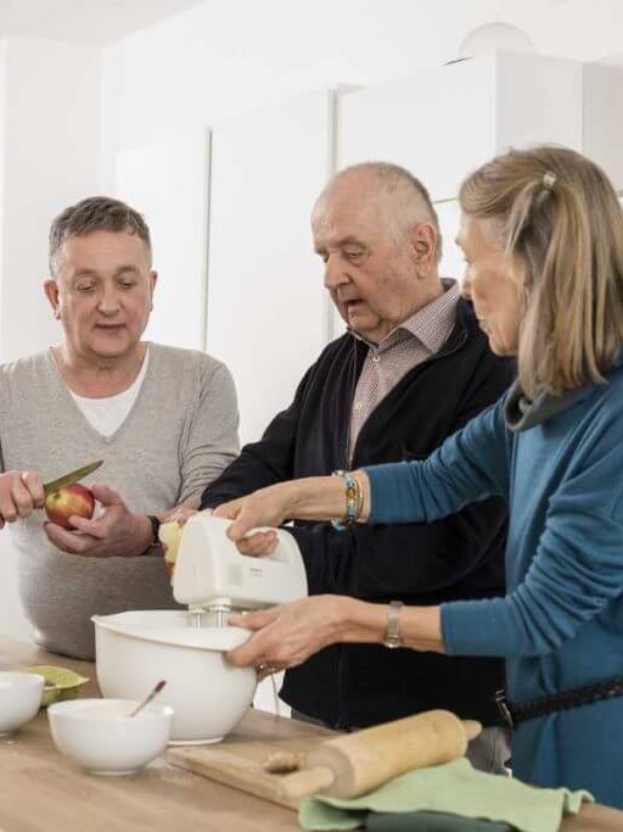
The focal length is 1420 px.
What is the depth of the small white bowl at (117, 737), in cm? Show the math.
Opposite edges: (49, 731), (171, 731)
True size ~ 12.5 cm
Apparent size = 171 - 49 = 122 px
Depth = focal length * true size / apparent size = 1420 * 12.5 / 122 = 145.5 cm
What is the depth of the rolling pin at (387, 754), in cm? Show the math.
Opposite edges: (281, 788), (481, 726)
True size ~ 19.8 cm
Apparent size = sqrt((481 - 281)**2 + (788 - 726)**2) = 209 px
Depth = focal length * true size / apparent size = 1420 * 19.8 / 209 = 134.5 cm
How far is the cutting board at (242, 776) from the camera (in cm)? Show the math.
Opposite edges: (167, 751), (306, 750)
True size ~ 14.8 cm
Apparent size = sqrt((306 - 167)**2 + (751 - 750)**2) = 139 px
Depth = focal length * true size / apparent size = 1420 * 14.8 / 139 = 151.2 cm
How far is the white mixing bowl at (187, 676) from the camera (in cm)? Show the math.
Opposite edges: (96, 677), (257, 677)
True size ~ 18.0 cm
Apparent size = 257 - 96 = 161 px
Depth = focal length * true size / apparent size = 1420 * 18.0 / 161 = 158.8 cm
